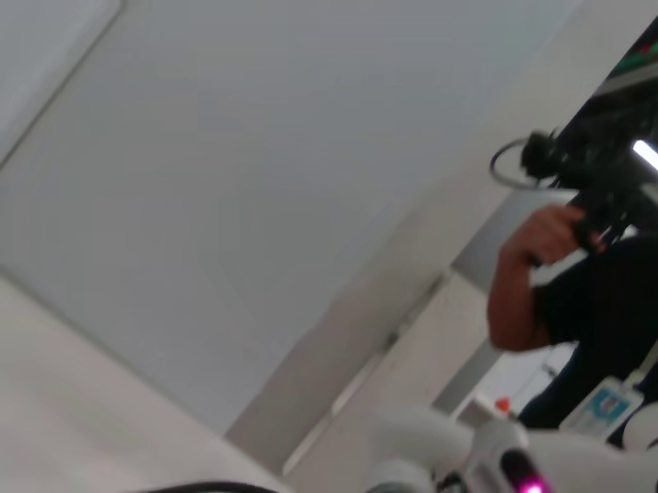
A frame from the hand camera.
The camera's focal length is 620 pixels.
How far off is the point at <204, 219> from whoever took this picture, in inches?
27
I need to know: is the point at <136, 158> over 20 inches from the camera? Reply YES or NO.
YES
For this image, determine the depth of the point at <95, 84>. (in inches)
26
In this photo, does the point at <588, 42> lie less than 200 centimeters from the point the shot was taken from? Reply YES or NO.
YES
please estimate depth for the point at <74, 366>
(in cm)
65
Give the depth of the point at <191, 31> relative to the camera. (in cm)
66
